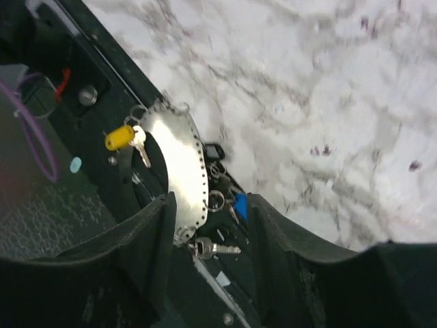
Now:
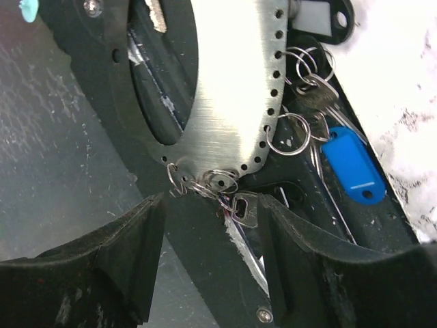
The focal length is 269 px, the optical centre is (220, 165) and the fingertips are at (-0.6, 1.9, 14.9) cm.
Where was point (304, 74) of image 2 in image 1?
[214, 173]
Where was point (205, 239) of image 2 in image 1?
[183, 276]
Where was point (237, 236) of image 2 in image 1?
[201, 267]
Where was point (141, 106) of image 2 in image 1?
[139, 204]
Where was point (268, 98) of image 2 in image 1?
[202, 186]
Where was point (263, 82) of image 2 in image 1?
[198, 180]
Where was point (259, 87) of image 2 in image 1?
[197, 182]
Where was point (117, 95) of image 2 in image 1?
[126, 201]
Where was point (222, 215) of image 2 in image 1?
[190, 256]
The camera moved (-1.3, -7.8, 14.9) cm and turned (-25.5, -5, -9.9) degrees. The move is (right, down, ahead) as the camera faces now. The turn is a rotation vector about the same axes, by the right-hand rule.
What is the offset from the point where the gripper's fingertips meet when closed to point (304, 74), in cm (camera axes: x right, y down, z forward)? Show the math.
Match in image 1: (214, 173)
Lens distortion: small
Without the rotation = (214, 173) rotated by (25.5, 5, 9.9) degrees = (248, 48)
Shift in x = 248 - 304 = -56 px
Pixels from centre = 248 - 220 = 28 px
Depth = (focal length * move right - pixels from centre * move ahead) / shift = (269 * (-1.3) - 28 * 14.9) / (-56) = (-349.7 - 417.2) / (-56) = -766.9 / (-56) = 13.7 cm
Right of the camera = (x - centre x) * depth / focal length = (304 - 220) * 13.7 / 269 = 4.3 cm
Down from the camera = (y - centre y) * depth / focal length = (74 - 165) * 13.7 / 269 = -4.6 cm
From the fingertips = (right, down, depth) - fingertips = (4.3, -4.6, 13.7) - (-0.6, 1.9, 14.9) = (4.9, -6.5, -1.2) cm
If I closed now, would that point be between the fingertips? no
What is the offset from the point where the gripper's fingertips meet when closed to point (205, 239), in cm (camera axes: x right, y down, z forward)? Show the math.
Match in image 1: (183, 276)
Lens distortion: small
Without the rotation = (183, 276) rotated by (25.5, 5, 9.9) degrees = (202, 145)
Shift in y = 145 - 239 = -94 px
Pixels from centre = 145 - 165 = -20 px
Depth = (focal length * move down - pixels from centre * move ahead) / shift = (269 * (-7.8) - (-20) * 14.9) / (-94) = (-2098.2 - (-298)) / (-94) = -1800.2 / (-94) = 19.2 cm
Right of the camera = (x - centre x) * depth / focal length = (205 - 220) * 19.2 / 269 = -1.1 cm
Down from the camera = (y - centre y) * depth / focal length = (239 - 165) * 19.2 / 269 = 5.3 cm
From the fingertips = (right, down, depth) - fingertips = (-1.1, 5.3, 19.2) - (-0.6, 1.9, 14.9) = (-0.5, 3.4, 4.3) cm
If I closed now, would that point be between the fingertips? no
